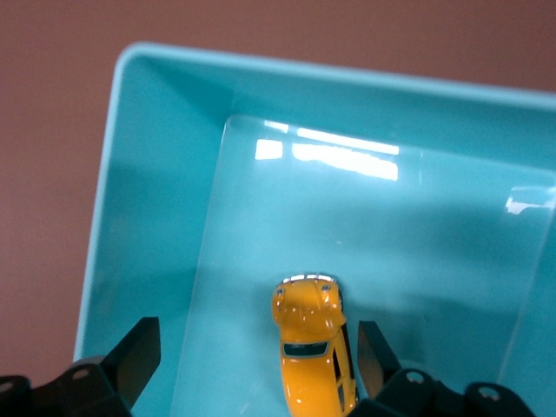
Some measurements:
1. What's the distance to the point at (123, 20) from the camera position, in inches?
Around 11.0 in
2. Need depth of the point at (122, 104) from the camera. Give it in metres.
Around 0.159 m
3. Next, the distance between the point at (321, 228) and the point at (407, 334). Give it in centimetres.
Around 9.3 cm
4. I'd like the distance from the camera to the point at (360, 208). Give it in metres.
Around 0.234 m
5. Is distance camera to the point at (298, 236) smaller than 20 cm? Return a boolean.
False
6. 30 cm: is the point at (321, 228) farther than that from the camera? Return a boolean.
False
